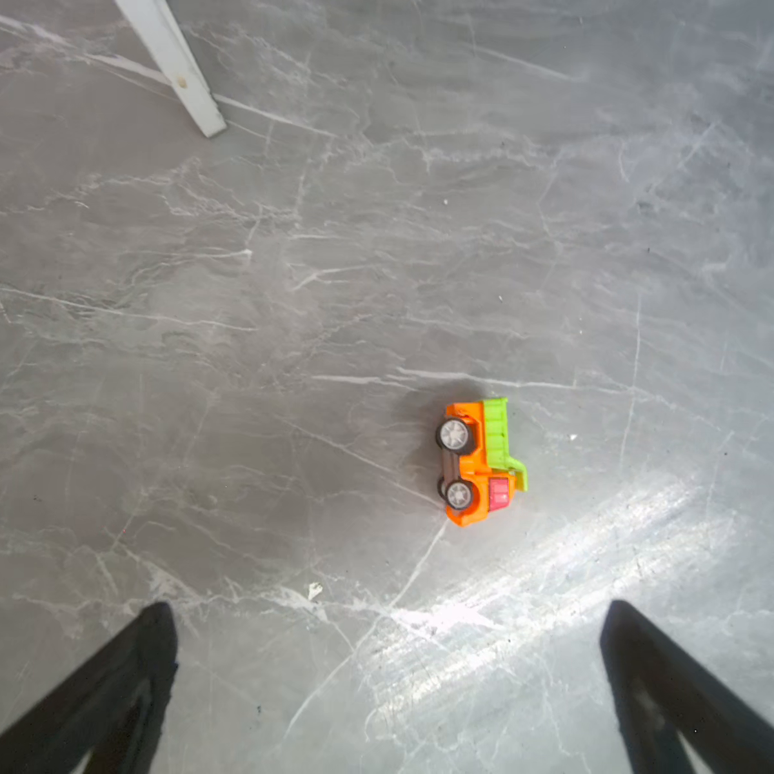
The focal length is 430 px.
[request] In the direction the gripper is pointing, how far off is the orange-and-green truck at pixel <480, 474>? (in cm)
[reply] 7.9 cm
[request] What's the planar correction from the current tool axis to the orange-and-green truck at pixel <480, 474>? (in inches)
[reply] 1.4 in to the right, 0.9 in down
